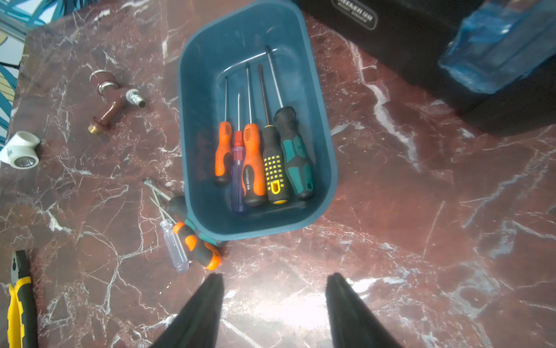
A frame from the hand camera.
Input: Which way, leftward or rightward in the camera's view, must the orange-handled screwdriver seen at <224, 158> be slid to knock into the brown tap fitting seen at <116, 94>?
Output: Leftward
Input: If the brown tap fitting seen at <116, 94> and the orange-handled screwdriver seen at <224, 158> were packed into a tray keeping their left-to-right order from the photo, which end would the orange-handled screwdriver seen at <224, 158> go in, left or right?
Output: Right
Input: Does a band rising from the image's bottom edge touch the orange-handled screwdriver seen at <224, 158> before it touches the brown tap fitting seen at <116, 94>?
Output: Yes
